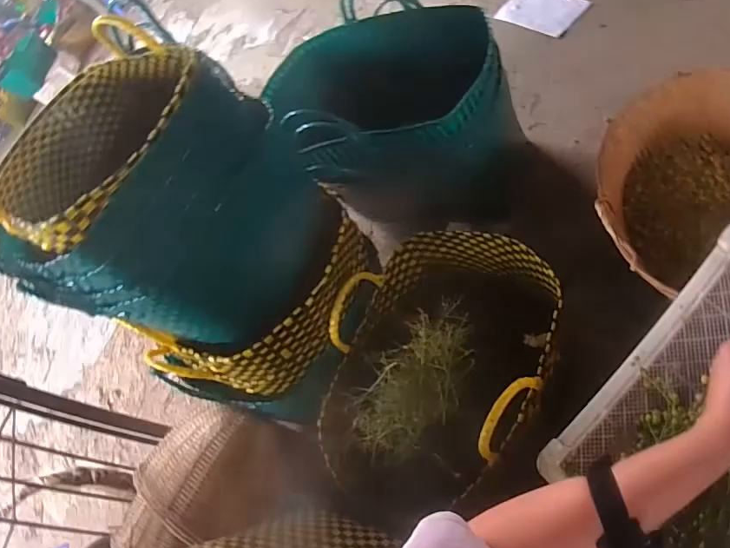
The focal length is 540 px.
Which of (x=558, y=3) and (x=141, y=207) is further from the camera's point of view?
(x=558, y=3)

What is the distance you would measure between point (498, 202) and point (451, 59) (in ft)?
2.058

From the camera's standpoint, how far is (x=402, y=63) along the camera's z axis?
1366mm

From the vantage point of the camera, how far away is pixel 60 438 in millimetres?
2972

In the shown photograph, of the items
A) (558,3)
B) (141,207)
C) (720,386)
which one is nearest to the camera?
(720,386)

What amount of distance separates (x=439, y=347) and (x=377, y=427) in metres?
0.236

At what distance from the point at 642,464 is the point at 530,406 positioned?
74.2cm

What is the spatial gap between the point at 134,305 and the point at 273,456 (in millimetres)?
644

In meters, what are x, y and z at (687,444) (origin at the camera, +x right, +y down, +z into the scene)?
(0.233, 0.118, 0.321)

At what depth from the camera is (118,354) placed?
2.726 m

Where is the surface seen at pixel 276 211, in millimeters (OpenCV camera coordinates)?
(-186, -133, 1108)

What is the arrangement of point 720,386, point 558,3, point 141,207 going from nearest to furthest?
point 720,386 → point 141,207 → point 558,3

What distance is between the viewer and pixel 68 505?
2.664 meters

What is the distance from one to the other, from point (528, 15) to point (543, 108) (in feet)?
2.047

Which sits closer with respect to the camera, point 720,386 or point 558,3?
point 720,386

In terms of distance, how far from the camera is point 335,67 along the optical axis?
1.543 metres

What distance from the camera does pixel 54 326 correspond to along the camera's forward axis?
352.0 cm

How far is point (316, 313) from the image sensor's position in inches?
44.99

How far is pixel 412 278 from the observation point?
1.443 meters

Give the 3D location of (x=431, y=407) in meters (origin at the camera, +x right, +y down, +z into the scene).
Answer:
(0.140, 0.284, 1.110)

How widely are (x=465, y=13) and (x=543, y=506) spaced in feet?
4.406

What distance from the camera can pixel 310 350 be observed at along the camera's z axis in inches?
48.10
